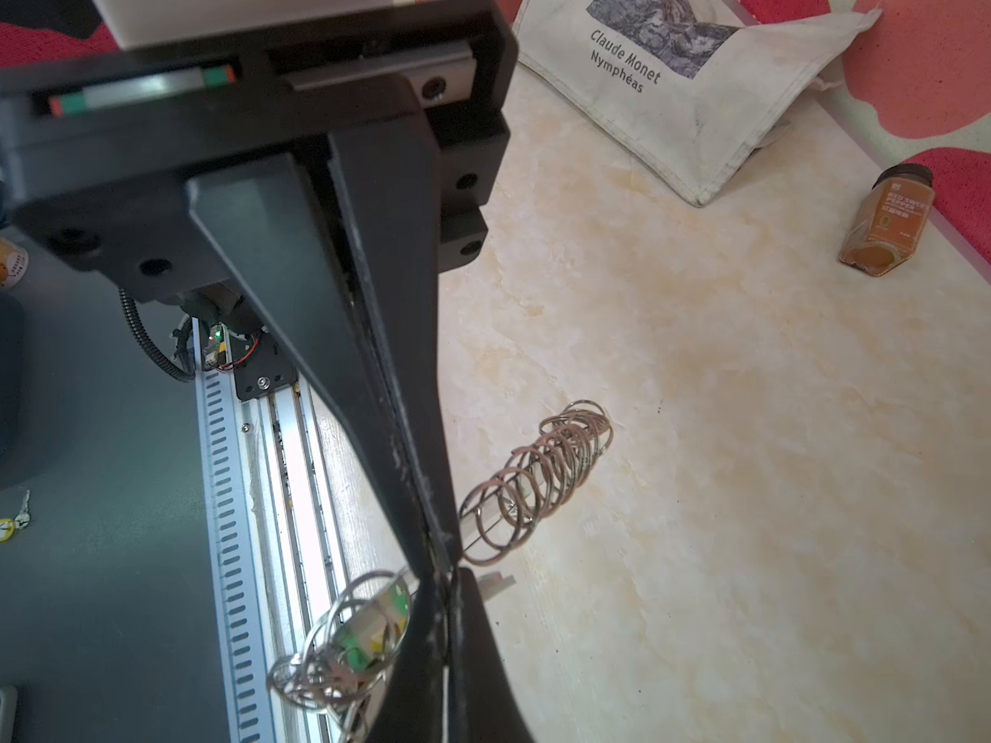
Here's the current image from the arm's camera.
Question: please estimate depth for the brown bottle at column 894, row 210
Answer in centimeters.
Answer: approximately 41.6 cm

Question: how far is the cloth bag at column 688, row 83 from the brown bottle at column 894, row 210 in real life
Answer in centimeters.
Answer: approximately 23.7 cm

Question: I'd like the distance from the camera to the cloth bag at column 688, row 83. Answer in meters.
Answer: approximately 0.463 m

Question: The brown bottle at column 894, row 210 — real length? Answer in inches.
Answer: approximately 4.6 in

